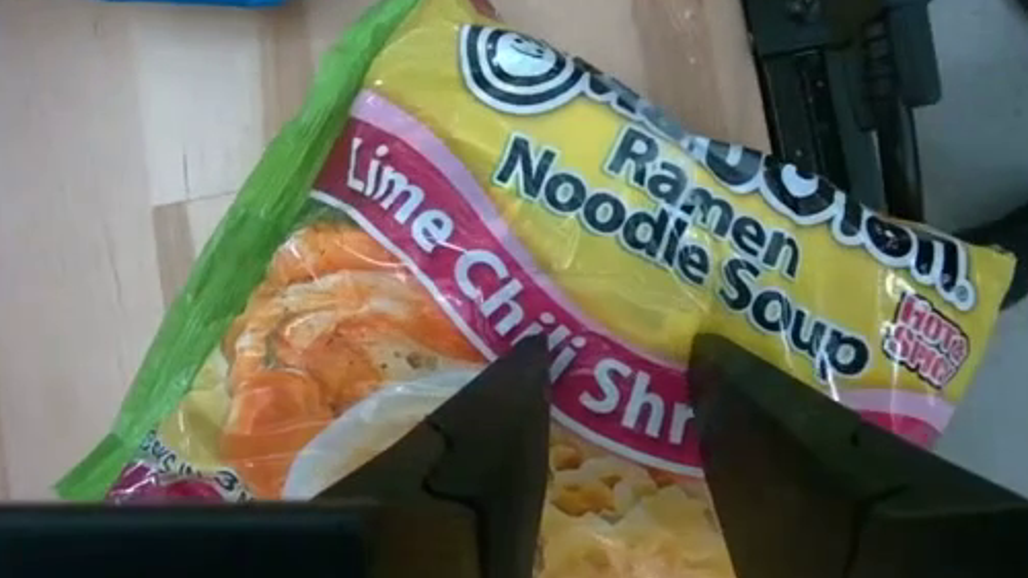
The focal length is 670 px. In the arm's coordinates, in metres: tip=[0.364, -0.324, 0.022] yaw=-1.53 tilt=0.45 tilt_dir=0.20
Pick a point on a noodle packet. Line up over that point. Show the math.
Noodle packet: at (486, 204)
Spot straight below the gripper: (631, 367)
Error right in the picture ≈ -0.022 m
Error up in the picture ≈ 0.026 m
Picture right, in the arm's axes = (cos(yaw), sin(yaw)) = (cos(-1.53), sin(-1.53)) = (0.041, -0.999)
Picture up, in the arm's axes = (-sin(yaw), cos(yaw)) = (0.999, 0.041)
Move = error right × picture right + error up × picture up = -0.022 × (0.041, -0.999) + 0.026 × (0.999, 0.041) = (0.025, 0.023) m
Target = tip + move = (0.364, -0.324) + (0.025, 0.023) = (0.389, -0.301) m
Length of the move = √(0.025² + 0.023²) = 0.034 m
Lined up to begin with (within 0.02 m)? 0.034 ≥ 0.02, so no
